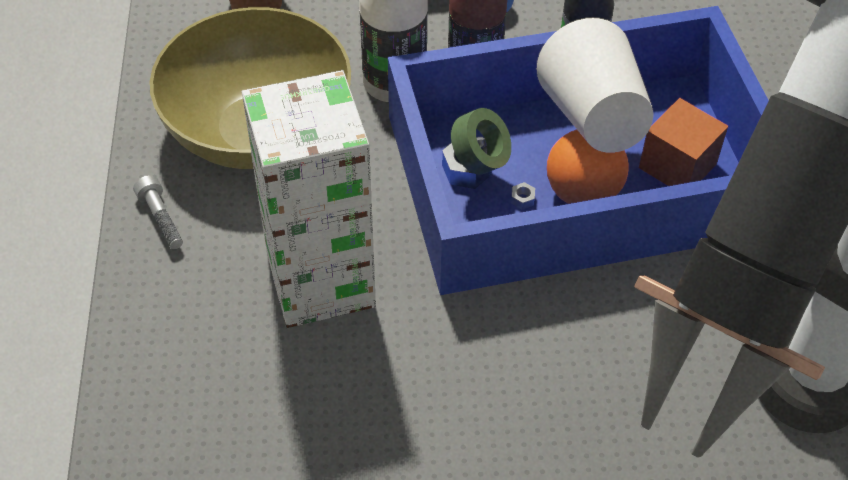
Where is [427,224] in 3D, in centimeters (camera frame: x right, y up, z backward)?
(0.3, 1.3, -101.8)

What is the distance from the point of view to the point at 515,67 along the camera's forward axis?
1103 mm

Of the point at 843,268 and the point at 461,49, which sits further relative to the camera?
the point at 461,49

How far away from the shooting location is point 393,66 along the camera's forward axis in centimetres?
106.9

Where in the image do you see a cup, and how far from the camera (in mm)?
(596, 83), 981 mm

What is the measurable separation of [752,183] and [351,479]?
472mm

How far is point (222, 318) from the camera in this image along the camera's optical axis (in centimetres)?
100.3

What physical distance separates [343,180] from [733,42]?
410mm

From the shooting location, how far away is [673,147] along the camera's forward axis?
104.9 centimetres

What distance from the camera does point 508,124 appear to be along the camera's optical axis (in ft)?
3.696

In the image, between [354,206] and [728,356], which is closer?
[354,206]

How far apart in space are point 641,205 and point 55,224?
1.448 m

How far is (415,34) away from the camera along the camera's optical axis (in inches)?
42.79

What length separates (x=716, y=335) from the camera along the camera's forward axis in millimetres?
997

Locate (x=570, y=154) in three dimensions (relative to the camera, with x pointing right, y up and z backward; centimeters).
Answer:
(12.0, 7.0, -102.5)

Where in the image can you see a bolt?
(151, 196)

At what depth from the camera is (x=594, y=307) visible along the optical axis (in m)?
1.012

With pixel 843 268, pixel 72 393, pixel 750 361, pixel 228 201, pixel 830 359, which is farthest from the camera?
pixel 72 393

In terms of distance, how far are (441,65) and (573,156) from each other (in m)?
0.146
